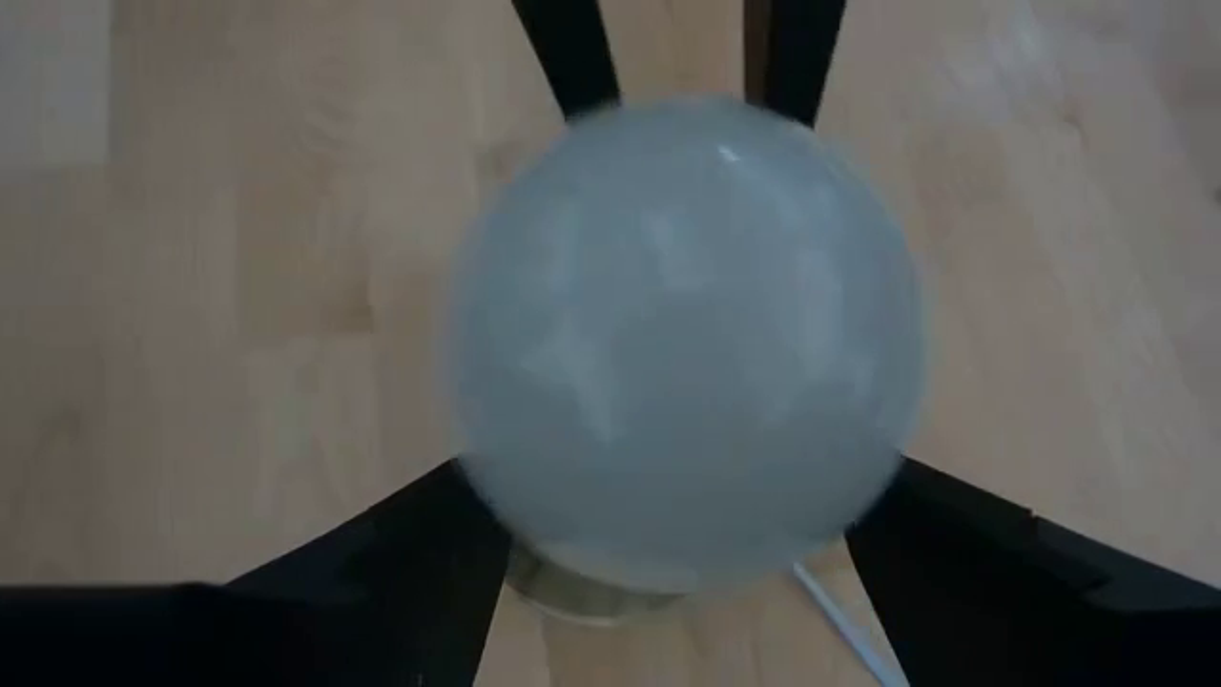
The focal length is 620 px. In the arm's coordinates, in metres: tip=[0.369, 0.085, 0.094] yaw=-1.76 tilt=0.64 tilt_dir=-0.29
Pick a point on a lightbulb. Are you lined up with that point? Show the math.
Lightbulb: at (689, 334)
Spot straight below the gripper: (673, 452)
Error right in the picture ≈ -0.007 m, after correcting for the viewing angle (in raw pixels, the point is right of the landing spot)
Error up in the picture ≈ 0.005 m
Picture right, in the arm's axes = (cos(yaw), sin(yaw)) = (cos(-1.76), sin(-1.76)) = (-0.188, -0.982)
Picture up, in the arm's axes = (-sin(yaw), cos(yaw)) = (0.982, -0.188)
Move = error right · picture right + error up · picture up = -0.007 · (-0.188, -0.982) + 0.005 · (0.982, -0.188) = (0.006, 0.006) m
Goal = tip + move = (0.369, 0.085) + (0.006, 0.006) = (0.375, 0.091) m
Distance to move = √(0.006² + 0.006²) = 0.008 m
Lined up (within 0.02 m)? 0.008 < 0.02, so yes
